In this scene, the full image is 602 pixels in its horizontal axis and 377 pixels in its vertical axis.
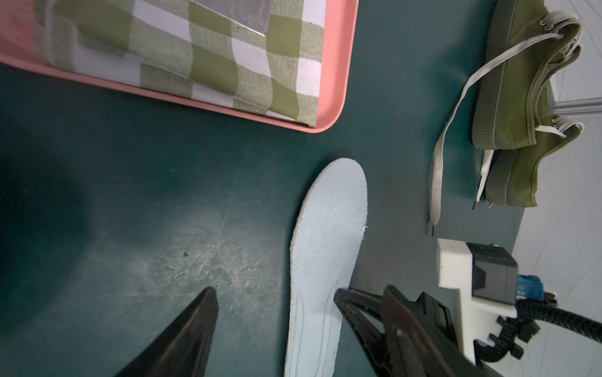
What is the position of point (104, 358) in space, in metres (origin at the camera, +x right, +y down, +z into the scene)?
(-0.123, 0.104, 0.133)

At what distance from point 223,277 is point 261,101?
12.6 centimetres

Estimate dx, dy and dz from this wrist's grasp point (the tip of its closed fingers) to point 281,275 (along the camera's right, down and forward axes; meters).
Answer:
(-0.016, 0.029, 0.097)

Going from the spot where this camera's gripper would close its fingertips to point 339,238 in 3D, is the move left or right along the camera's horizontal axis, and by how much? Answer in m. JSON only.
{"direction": "right", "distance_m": 0.042}

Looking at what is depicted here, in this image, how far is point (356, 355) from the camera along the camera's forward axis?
26.9cm

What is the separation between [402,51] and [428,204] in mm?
199

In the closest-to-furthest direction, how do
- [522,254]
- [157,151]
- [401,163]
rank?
1. [157,151]
2. [401,163]
3. [522,254]

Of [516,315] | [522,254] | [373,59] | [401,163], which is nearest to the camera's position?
[516,315]

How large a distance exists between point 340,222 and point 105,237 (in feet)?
0.59

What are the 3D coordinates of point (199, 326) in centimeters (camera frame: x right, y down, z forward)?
(-3.6, 4.9, 7.7)

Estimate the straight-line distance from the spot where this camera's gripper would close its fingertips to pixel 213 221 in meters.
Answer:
0.09

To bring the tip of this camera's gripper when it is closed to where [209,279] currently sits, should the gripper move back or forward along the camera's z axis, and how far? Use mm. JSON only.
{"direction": "forward", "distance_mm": 64}

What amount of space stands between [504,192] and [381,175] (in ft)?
1.01

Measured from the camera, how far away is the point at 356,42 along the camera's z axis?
201 millimetres

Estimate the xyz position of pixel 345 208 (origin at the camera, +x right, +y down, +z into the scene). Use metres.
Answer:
(0.047, 0.025, 0.214)

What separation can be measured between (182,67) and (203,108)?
0.02 m

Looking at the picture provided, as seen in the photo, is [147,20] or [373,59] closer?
[147,20]

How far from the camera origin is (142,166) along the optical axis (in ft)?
0.42

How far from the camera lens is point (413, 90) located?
256mm

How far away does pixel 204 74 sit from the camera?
11.4cm

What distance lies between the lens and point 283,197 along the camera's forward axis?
0.600 feet

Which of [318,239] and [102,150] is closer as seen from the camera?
[102,150]

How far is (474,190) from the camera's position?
1.278ft

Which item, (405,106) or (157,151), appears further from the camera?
(405,106)

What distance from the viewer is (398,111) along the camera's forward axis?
0.809 ft

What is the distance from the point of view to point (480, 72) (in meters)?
0.32

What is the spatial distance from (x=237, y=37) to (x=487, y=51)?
0.40m
